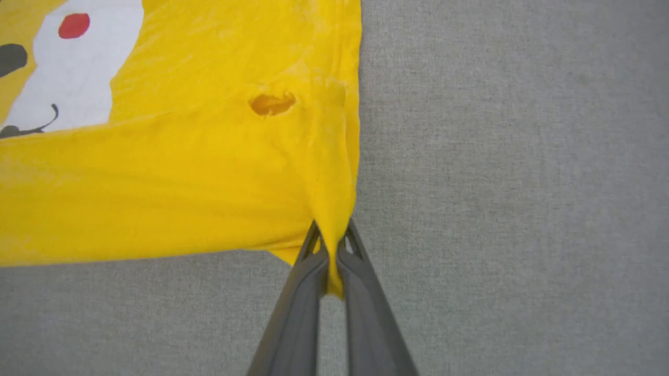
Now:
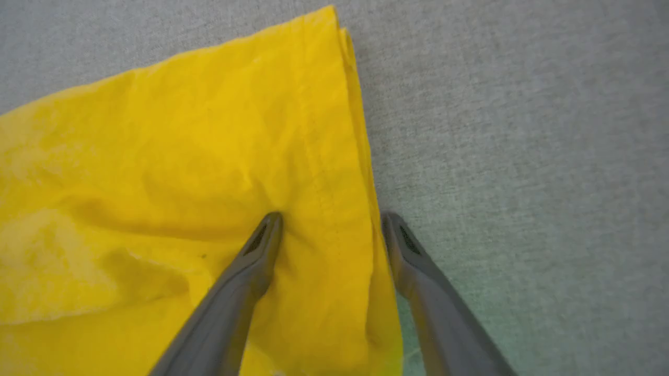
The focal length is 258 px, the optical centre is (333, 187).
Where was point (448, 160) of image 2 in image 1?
[406, 239]
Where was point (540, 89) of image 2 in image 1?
[465, 209]
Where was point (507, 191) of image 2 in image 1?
[434, 264]
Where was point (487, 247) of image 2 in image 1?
[417, 294]
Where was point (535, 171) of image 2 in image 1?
[452, 256]
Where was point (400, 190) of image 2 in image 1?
[375, 250]
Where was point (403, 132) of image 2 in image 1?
[385, 215]
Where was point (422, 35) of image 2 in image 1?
[409, 158]
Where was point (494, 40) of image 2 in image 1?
[448, 174]
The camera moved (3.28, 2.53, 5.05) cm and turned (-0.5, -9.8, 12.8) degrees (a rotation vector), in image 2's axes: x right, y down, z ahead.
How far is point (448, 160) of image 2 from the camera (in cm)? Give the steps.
Same point in image 1: (406, 239)
Lens distortion: small
Without the rotation = (406, 239) rotated by (0.5, 9.8, -12.8) degrees = (467, 216)
Parallax in y = 216 − 160 = 56 px
Pixels from centre = 216 − 187 = 29 px
Depth = (focal length × move down − pixels from centre × move ahead) ÷ parallax = (258 × 2.53 − 29 × 5.05) ÷ 56 = (652.74 − 146.45) ÷ 56 = 506.29 ÷ 56 = 9.0 cm
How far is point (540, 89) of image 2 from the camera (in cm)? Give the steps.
Same point in image 1: (465, 209)
Lens distortion: small
Without the rotation = (465, 209) rotated by (0.5, 9.8, -12.8) degrees = (528, 171)
Parallax in y = 171 − 89 = 82 px
Pixels from centre = 171 − 187 = -16 px
Depth = (focal length × move down − pixels from centre × move ahead) ÷ parallax = (258 × 2.53 − (-16) × 5.05) ÷ 82 = (652.74 − (-80.8)) ÷ 82 = 733.54 ÷ 82 = 8.9 cm
